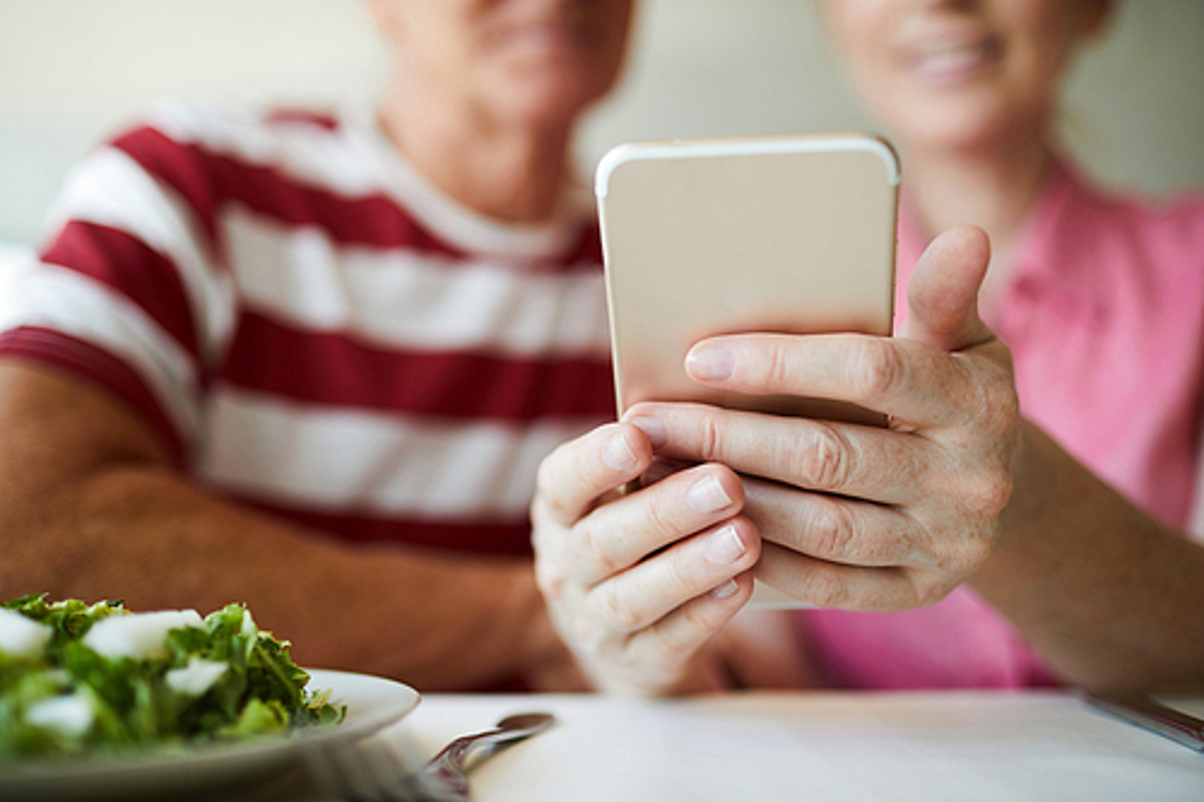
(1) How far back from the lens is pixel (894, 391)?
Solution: It's about 23.3 centimetres away.
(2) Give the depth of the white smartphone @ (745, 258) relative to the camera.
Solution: Roughly 23.7 centimetres.
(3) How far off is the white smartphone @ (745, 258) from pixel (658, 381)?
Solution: It's about 3.9 centimetres.
